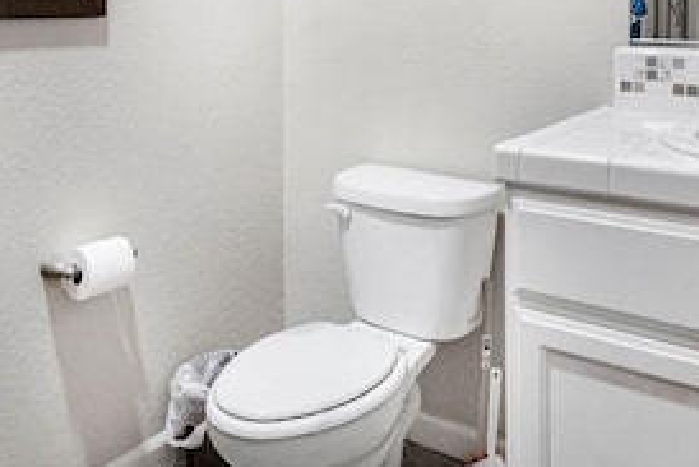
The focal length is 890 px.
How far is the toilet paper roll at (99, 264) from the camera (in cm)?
184.6
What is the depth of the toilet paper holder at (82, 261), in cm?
183.5
